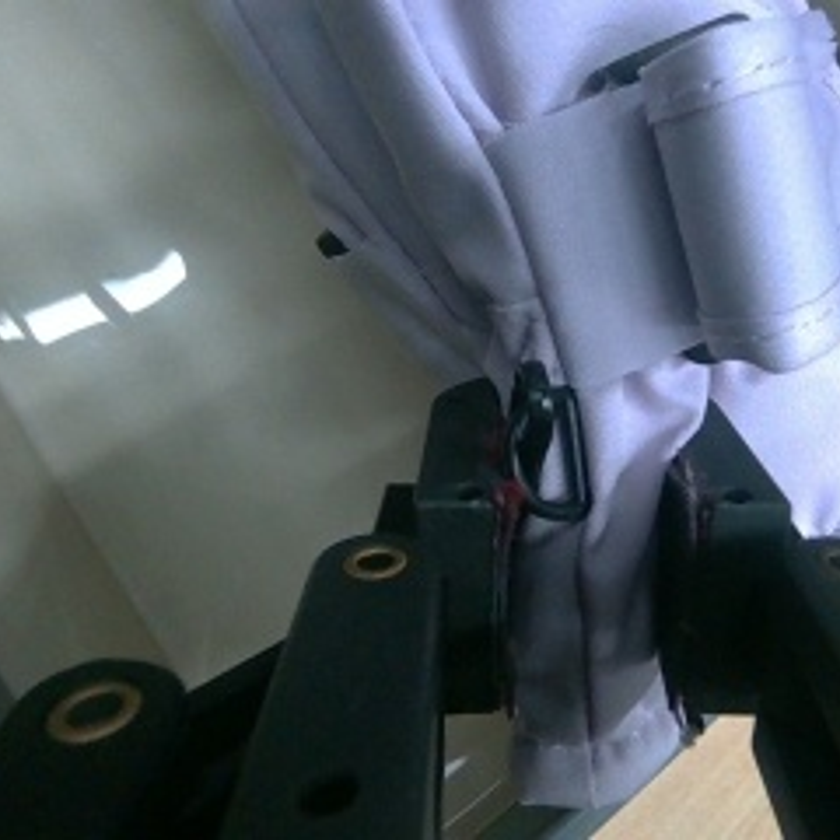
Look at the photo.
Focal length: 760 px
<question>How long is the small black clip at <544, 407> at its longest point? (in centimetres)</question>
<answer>1.8 centimetres</answer>
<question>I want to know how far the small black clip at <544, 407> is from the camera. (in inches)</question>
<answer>3.2 inches</answer>
